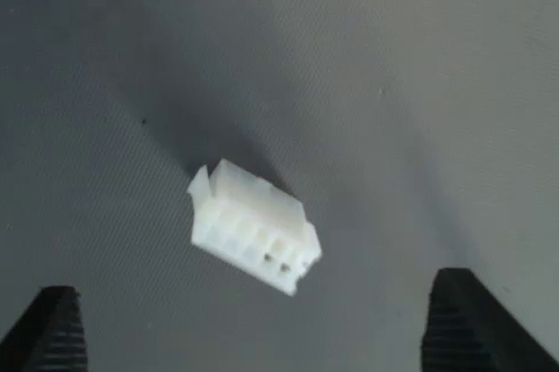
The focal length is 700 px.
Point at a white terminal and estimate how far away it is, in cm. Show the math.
Position in the image: (255, 226)
Edge pixels: (187, 189), (318, 260)
Apparent span = √((318 − 187)² + (260 − 189)²) = 149 px
Actual span ≈ 3.2 cm
Depth = focal length × actual span / apparent span = 700 × 3.2 / 149 = 15.0 cm
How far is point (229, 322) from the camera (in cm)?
17.8
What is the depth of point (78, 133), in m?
0.161
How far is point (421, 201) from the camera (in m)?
0.167
